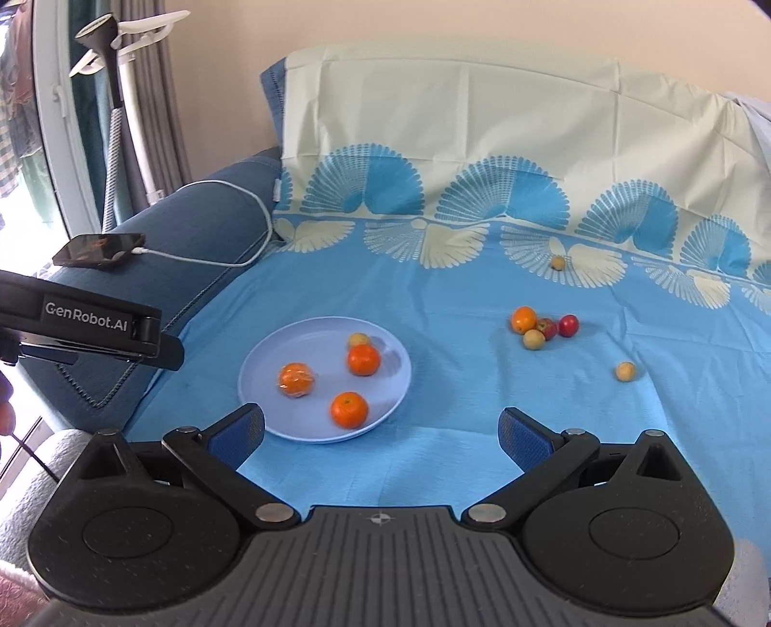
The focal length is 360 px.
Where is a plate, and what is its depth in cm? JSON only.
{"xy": [317, 342], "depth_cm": 45.7}
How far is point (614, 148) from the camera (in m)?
0.551
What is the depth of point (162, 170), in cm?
87.0
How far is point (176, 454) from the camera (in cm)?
7.3
